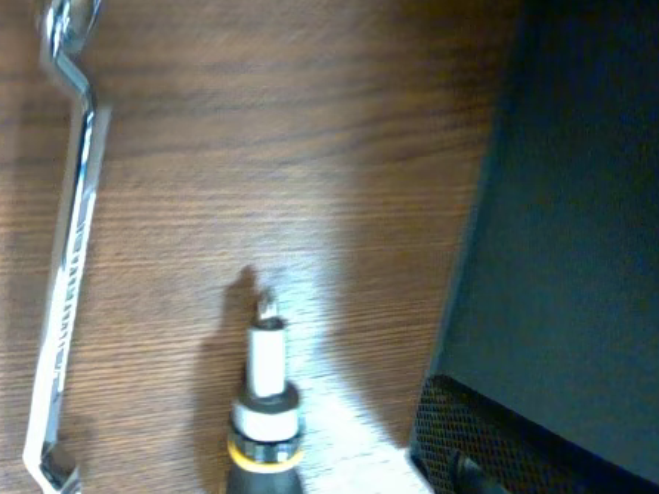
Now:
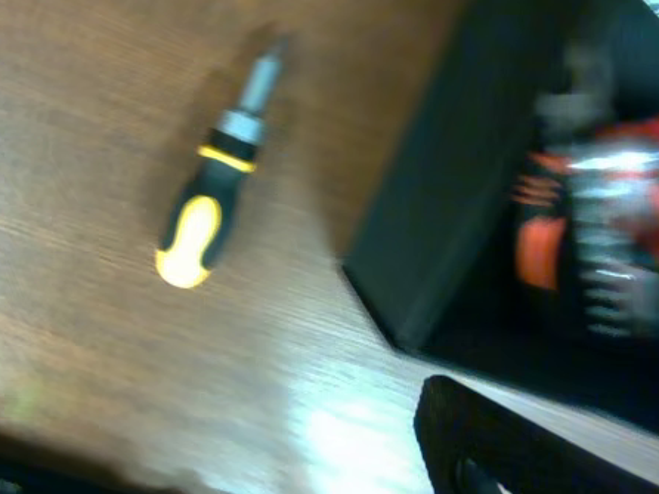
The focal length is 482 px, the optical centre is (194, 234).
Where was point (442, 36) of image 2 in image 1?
[462, 196]
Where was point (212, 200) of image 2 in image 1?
out of view
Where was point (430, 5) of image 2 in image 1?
[441, 171]
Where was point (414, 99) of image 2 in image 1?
[447, 272]
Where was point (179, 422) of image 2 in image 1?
out of view
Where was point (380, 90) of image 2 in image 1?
[408, 280]
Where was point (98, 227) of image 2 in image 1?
out of view
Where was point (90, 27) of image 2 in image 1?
[20, 369]
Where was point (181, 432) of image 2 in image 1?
out of view
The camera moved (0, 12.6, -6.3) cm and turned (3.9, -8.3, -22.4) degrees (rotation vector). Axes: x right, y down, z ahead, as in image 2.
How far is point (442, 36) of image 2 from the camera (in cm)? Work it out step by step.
In image 1: (462, 196)
Lens distortion: small
Corrected for the turn = (462, 196) rotated by (-3.9, 8.3, 22.4) degrees = (549, 356)
Shift in y = 356 - 36 = 320 px
Pixels from centre = 356 - 234 = 122 px
Depth = (focal length · move down - pixels from centre · move ahead) / shift = (482 · 12.6 - 122 · (-6.3)) / 320 = (6073.2 - (-768.6)) / 320 = 6841.8 / 320 = 21.4 cm
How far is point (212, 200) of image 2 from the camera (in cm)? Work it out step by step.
In image 1: out of view, so can't triangulate
Depth by eye ≈ 21.2 cm
